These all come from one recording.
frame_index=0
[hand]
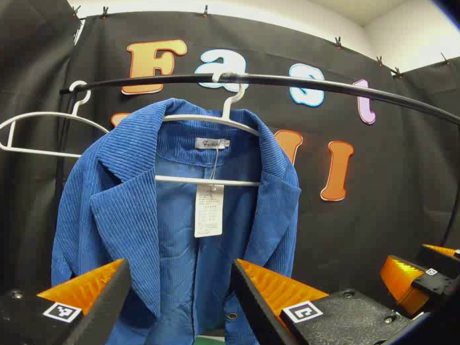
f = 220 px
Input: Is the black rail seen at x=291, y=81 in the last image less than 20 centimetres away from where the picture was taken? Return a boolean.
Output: False
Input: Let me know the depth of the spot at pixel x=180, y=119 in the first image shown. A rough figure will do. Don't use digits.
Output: Twenty-six centimetres
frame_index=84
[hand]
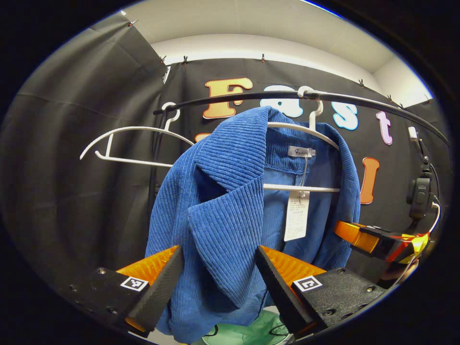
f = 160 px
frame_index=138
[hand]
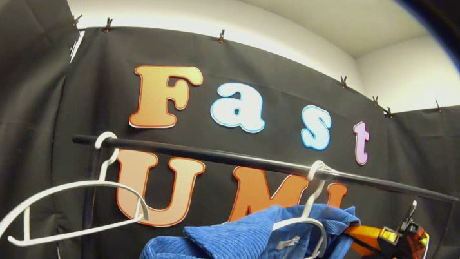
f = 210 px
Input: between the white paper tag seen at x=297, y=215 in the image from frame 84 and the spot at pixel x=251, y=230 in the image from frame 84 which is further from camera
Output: The white paper tag seen at x=297, y=215 in the image from frame 84
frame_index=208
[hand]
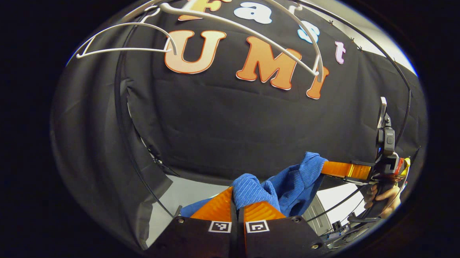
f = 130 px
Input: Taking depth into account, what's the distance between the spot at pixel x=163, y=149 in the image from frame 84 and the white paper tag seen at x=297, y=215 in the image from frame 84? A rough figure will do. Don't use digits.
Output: Eighty-one centimetres
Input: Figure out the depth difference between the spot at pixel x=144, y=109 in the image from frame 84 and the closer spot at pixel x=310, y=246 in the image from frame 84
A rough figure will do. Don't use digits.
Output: Fifty centimetres
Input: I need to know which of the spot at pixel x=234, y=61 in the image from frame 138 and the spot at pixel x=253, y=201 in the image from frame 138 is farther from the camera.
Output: The spot at pixel x=234, y=61 in the image from frame 138
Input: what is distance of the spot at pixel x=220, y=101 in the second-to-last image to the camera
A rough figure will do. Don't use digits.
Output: Eighty-two centimetres
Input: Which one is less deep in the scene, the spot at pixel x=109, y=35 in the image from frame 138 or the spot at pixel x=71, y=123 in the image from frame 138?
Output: The spot at pixel x=71, y=123 in the image from frame 138
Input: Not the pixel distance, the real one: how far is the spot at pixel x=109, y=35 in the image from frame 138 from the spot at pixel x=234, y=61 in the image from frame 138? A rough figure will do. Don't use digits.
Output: Fifty-nine centimetres
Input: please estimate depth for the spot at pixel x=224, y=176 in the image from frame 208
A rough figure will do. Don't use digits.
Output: One hundred four centimetres
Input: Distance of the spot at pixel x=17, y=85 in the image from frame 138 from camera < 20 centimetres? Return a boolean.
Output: False
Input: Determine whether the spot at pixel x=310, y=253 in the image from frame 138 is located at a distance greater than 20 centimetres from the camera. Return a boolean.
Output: True
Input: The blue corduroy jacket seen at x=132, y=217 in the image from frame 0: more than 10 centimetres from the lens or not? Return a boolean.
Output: True
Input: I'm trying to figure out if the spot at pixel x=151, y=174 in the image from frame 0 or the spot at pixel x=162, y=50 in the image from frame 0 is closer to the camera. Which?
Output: The spot at pixel x=151, y=174 in the image from frame 0
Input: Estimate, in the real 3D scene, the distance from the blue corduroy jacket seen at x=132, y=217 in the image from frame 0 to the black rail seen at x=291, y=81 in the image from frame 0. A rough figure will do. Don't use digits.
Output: Thirty centimetres
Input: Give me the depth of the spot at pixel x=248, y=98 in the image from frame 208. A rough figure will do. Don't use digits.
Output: Sixty-eight centimetres
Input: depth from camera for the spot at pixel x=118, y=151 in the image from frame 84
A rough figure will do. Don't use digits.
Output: Fifty-nine centimetres
